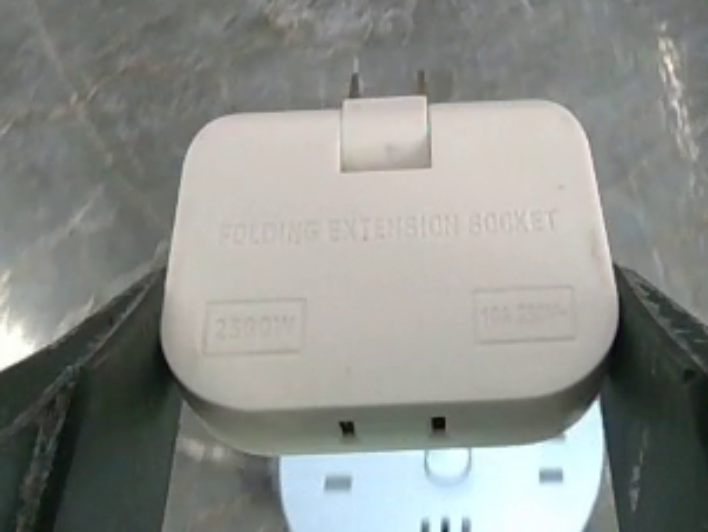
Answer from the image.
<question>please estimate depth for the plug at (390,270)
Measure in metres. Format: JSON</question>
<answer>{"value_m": 0.132}</answer>
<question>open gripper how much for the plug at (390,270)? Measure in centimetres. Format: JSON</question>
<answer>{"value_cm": 6.4}</answer>
